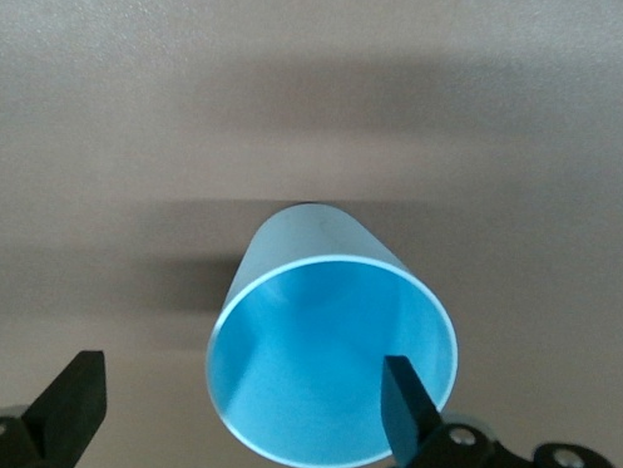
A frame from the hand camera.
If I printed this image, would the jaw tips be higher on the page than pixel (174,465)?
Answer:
yes
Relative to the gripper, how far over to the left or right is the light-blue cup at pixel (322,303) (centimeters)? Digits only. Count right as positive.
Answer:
3.3
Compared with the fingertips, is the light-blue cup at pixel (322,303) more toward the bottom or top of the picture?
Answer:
top
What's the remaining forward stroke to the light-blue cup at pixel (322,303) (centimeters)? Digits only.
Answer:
6.9
